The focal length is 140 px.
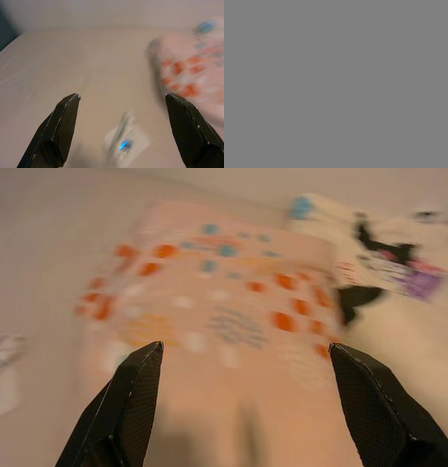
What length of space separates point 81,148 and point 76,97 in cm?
35.5

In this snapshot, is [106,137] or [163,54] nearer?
[106,137]

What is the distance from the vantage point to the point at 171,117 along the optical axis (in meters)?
0.10

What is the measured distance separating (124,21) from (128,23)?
0.03 metres

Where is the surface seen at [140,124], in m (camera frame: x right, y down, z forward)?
(0.081, 0.120, 0.419)

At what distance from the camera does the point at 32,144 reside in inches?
2.50

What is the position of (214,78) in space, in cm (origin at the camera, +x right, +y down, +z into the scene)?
(25.4, -1.2, 35.5)

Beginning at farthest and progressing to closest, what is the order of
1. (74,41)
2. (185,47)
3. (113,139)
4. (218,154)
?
(74,41), (185,47), (113,139), (218,154)

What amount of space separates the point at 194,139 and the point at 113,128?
0.37 m

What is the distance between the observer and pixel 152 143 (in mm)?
382

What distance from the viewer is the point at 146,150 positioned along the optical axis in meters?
0.37

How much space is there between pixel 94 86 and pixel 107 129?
18.7 centimetres

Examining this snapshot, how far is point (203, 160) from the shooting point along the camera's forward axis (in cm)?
6.8

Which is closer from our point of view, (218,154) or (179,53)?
(218,154)

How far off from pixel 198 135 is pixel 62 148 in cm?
6.9

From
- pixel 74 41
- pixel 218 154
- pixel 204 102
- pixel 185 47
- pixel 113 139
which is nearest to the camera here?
pixel 218 154

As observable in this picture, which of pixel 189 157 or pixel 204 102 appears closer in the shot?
pixel 189 157

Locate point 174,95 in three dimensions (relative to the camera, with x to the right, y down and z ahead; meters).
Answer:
(0.044, 0.009, 0.103)

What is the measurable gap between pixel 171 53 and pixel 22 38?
3.141 ft

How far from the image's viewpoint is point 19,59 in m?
0.83

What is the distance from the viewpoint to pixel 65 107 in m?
0.08

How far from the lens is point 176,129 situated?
9.0 cm

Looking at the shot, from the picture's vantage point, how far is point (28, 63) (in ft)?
2.63
